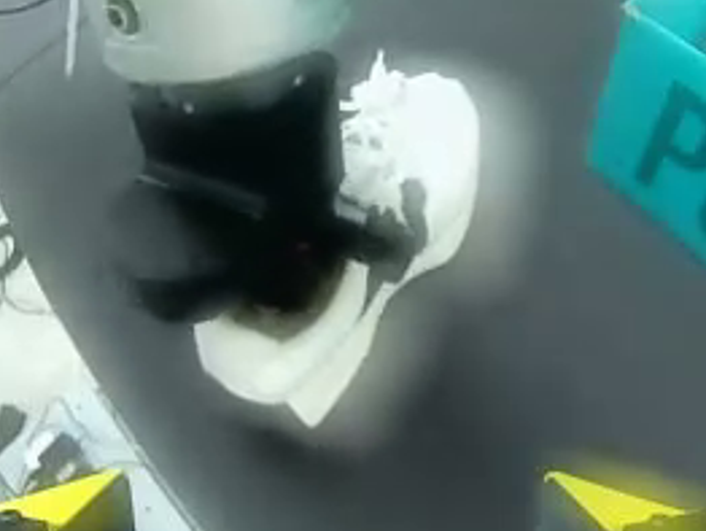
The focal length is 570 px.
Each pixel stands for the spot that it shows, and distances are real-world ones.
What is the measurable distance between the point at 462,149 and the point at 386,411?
0.622ft

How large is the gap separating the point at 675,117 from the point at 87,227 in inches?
18.82

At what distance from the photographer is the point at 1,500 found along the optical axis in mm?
937

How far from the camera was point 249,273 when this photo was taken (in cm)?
21.5

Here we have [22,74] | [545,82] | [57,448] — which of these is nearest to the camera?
[545,82]

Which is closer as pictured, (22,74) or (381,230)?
(381,230)

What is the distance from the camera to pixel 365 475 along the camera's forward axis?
0.348 metres

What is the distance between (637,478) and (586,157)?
0.826 feet

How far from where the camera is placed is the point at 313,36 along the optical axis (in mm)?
176

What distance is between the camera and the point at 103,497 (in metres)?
0.091

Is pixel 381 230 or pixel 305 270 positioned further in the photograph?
pixel 305 270

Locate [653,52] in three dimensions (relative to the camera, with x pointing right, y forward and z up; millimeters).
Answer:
(190, 306, 135)

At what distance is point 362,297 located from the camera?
34.1cm

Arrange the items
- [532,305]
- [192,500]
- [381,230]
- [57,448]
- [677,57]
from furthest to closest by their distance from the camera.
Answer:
[57,448]
[532,305]
[192,500]
[677,57]
[381,230]

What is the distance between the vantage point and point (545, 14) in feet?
1.737

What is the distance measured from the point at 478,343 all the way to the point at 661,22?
282 mm

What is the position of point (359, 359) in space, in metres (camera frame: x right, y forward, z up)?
(0.004, 0.376, -0.063)

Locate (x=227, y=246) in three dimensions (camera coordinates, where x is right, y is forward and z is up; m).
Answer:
(-0.046, 0.205, 0.007)

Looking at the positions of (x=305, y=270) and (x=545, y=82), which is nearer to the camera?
(x=305, y=270)

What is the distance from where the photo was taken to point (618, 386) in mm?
351

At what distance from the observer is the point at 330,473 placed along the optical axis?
0.352m

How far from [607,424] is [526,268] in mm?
127

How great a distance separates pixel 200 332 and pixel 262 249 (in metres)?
0.116
